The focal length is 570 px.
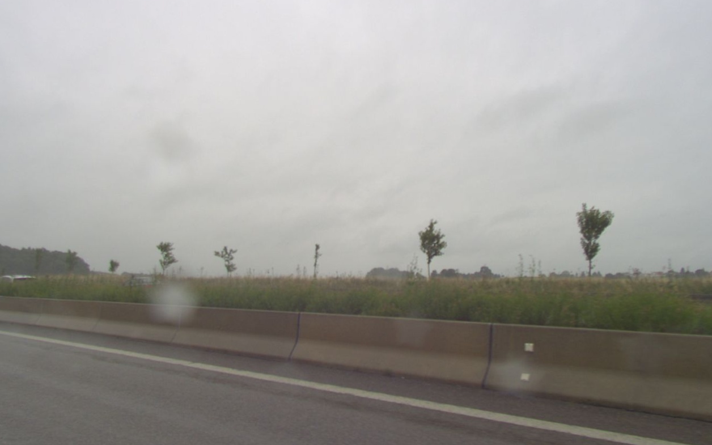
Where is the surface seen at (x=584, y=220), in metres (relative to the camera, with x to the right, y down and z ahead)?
(12.15, -0.09, 30.71)

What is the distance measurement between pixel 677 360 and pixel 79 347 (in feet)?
35.0

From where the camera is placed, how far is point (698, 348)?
5787 mm

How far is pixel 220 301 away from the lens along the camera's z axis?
11414 mm

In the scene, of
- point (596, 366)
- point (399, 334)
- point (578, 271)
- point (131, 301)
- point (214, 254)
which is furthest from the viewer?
point (214, 254)

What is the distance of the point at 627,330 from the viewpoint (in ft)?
20.5

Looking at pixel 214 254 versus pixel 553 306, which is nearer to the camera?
pixel 553 306

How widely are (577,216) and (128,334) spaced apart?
83.9ft

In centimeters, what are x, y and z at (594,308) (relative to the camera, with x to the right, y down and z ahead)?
(308, 109, 735)

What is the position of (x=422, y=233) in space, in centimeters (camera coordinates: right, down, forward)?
(433, 74, 3698)

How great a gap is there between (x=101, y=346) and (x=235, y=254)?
38275 millimetres

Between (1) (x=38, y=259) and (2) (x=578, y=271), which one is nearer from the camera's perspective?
(2) (x=578, y=271)

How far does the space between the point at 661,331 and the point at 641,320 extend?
1.92 ft

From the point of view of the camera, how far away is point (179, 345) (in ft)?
36.5

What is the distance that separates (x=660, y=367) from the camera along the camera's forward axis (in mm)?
5896

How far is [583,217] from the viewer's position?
3066 centimetres

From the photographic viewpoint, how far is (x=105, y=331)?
1314cm

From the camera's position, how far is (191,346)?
1090cm

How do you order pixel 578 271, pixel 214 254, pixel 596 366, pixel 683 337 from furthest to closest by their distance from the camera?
1. pixel 214 254
2. pixel 578 271
3. pixel 596 366
4. pixel 683 337

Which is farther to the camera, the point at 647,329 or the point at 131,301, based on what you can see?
the point at 131,301

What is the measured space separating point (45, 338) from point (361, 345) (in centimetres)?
886

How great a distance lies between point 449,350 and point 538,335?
1214 millimetres

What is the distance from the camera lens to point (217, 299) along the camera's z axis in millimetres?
11751
